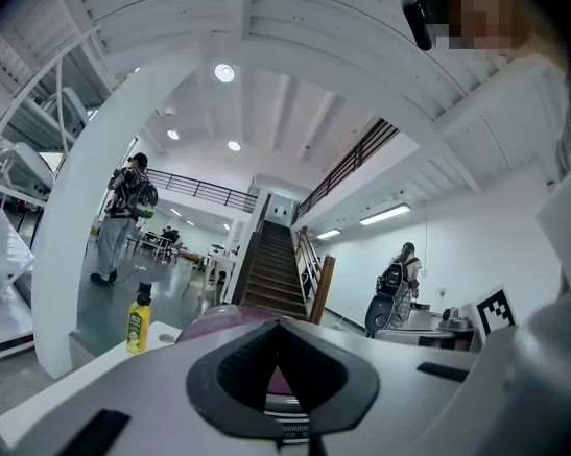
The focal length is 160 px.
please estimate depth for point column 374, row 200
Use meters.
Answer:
2.976 meters
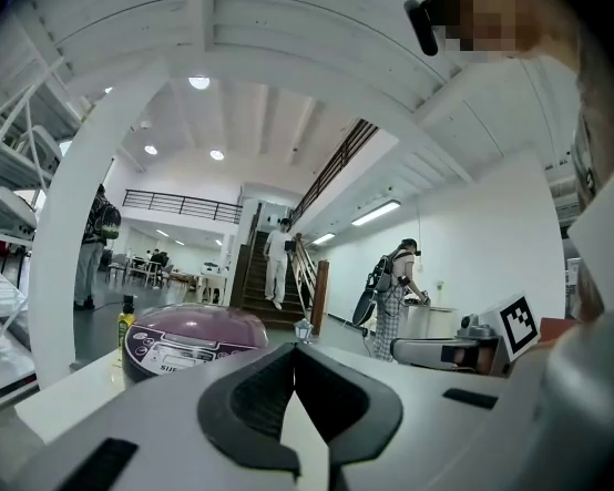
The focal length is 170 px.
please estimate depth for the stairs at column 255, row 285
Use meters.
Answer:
3.431 meters
